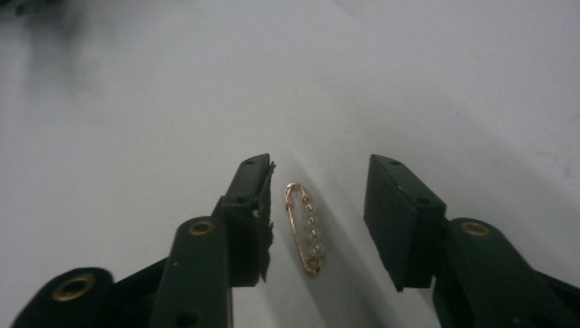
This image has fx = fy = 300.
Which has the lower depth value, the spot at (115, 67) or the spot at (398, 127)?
spot at (398, 127)
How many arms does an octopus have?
An octopus has eight arms.
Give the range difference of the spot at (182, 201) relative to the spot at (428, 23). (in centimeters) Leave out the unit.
-2.9
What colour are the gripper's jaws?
The gripper's jaws are black, or a very dark grey.
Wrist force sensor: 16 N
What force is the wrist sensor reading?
16 N
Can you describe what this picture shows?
A small pin decorated with a row of beads lies on a pale surface between the two dark jaws of a gripper.
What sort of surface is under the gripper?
It is a plain, smooth, whitish surface.
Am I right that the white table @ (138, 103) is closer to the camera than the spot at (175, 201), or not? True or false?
false
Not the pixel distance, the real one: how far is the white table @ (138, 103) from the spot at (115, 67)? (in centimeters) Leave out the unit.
4.4
